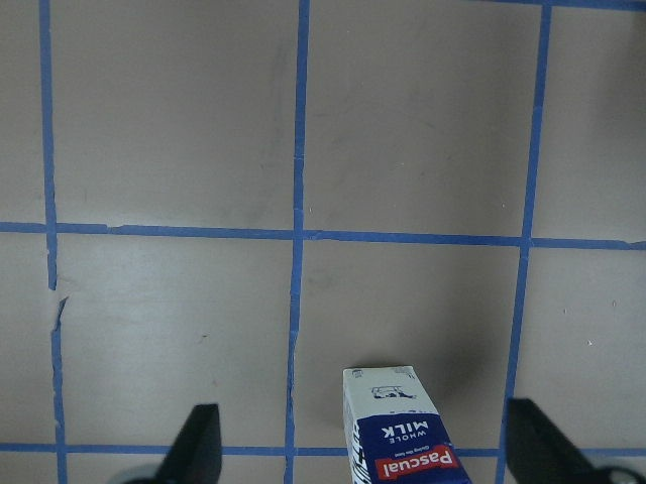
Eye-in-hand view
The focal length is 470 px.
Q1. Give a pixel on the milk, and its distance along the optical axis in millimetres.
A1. (404, 434), 369mm

